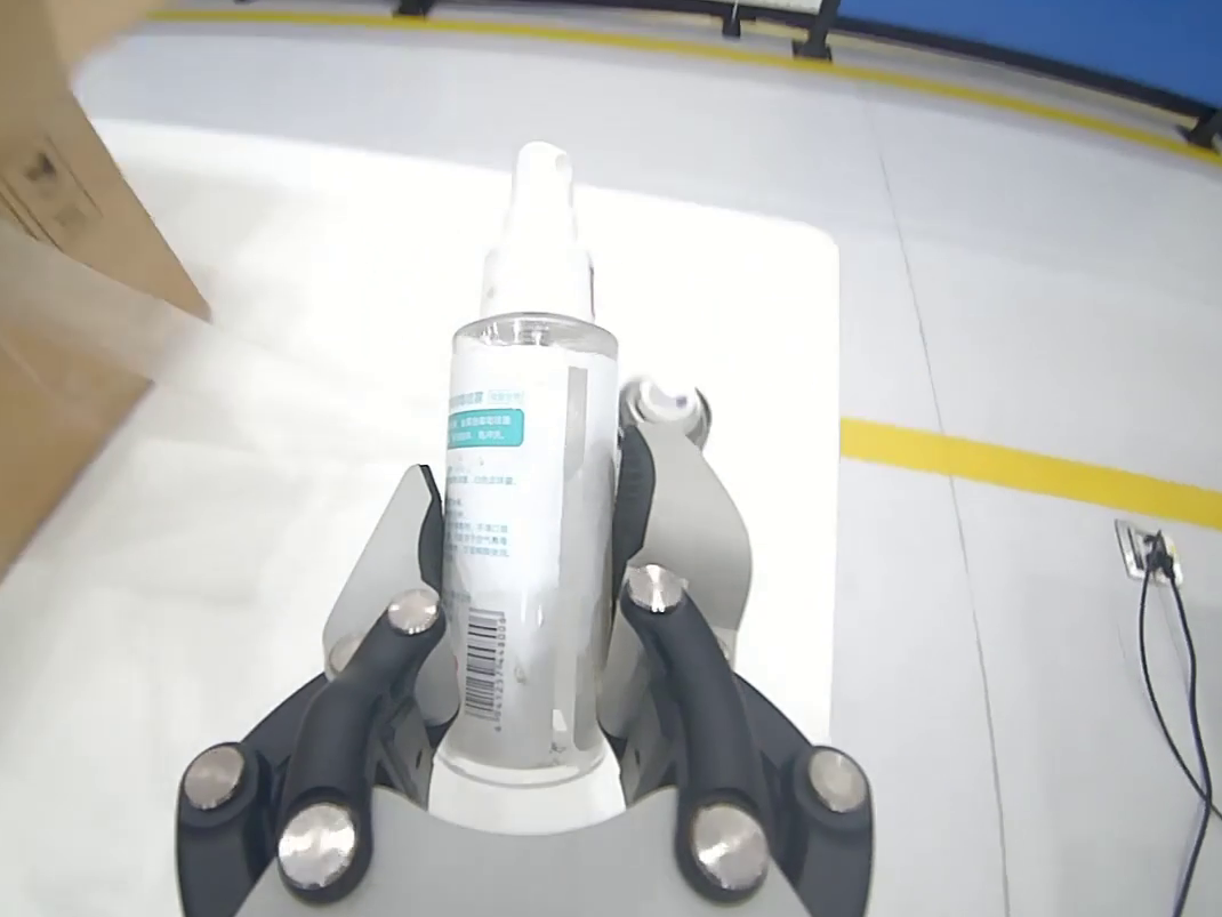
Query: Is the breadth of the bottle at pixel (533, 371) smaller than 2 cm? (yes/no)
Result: no
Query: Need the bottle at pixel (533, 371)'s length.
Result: 13.4 cm
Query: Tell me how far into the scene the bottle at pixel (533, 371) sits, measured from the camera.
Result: 10.7 cm
